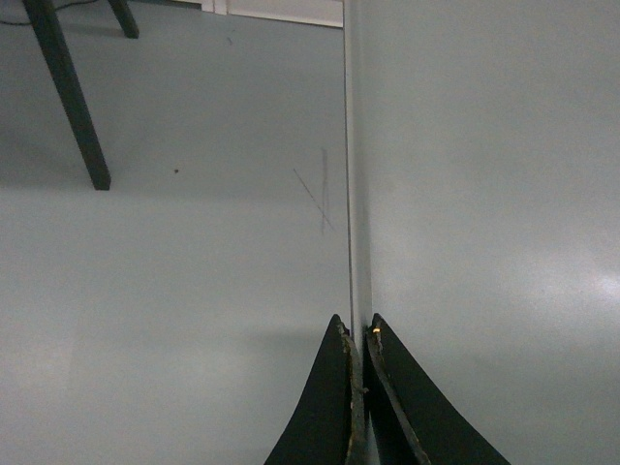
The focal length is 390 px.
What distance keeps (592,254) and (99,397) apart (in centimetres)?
94.6

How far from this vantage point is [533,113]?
0.138m

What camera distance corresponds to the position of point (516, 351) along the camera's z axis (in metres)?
0.105

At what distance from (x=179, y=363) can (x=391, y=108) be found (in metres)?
0.874

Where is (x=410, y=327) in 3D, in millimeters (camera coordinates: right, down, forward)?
(26, 24, 110)

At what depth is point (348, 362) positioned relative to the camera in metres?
0.080

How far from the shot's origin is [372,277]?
0.118m

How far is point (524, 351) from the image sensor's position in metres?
0.105

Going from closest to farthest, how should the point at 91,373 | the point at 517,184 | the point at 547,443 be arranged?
1. the point at 547,443
2. the point at 517,184
3. the point at 91,373

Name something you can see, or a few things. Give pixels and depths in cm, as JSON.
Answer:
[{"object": "dark table leg", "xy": [68, 97], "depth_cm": 81.9}]

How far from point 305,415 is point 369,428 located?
0.021 meters

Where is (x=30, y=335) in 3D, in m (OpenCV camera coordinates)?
(-0.627, 0.207, 0.853)

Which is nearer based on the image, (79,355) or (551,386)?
(551,386)

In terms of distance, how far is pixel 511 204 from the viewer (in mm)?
125

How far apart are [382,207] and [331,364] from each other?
0.062 metres

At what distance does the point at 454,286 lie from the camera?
11.4 centimetres

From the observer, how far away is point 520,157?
0.132 meters

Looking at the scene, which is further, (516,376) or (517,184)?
(517,184)
